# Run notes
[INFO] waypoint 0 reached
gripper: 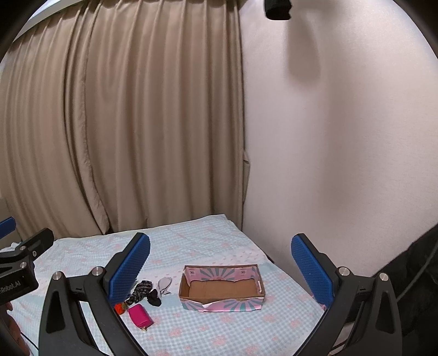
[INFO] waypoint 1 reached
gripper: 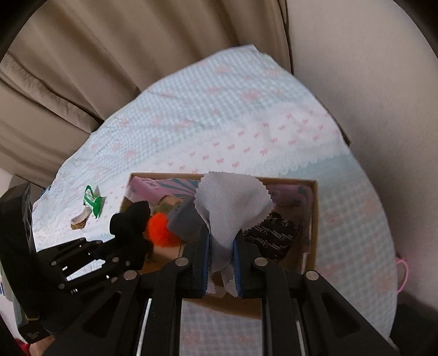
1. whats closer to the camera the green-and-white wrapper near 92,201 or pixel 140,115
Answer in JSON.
{"result": "green-and-white wrapper near 92,201"}
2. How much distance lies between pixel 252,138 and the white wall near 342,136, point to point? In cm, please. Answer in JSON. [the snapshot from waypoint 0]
{"result_cm": 60.1}
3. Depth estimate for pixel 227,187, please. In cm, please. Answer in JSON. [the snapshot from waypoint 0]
{"result_cm": 122.0}
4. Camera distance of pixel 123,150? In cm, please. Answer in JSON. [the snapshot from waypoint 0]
{"result_cm": 89.0}
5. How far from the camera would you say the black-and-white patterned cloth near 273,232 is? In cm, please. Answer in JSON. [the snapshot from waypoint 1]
{"result_cm": 18.9}
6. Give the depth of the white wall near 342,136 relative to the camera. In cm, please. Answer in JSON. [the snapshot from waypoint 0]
{"result_cm": 46.2}
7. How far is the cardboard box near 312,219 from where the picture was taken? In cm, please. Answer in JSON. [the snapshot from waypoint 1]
{"result_cm": 16.2}
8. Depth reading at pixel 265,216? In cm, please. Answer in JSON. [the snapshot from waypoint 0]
{"result_cm": 100.8}
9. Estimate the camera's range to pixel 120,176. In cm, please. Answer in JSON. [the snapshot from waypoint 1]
{"result_cm": 46.3}
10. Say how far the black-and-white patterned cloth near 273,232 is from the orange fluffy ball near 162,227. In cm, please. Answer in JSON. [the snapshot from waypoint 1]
{"result_cm": 18.5}
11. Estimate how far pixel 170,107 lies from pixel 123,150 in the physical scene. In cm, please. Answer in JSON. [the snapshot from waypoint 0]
{"result_cm": 38.9}
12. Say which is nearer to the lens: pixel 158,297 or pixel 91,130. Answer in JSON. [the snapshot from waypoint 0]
{"result": "pixel 158,297"}
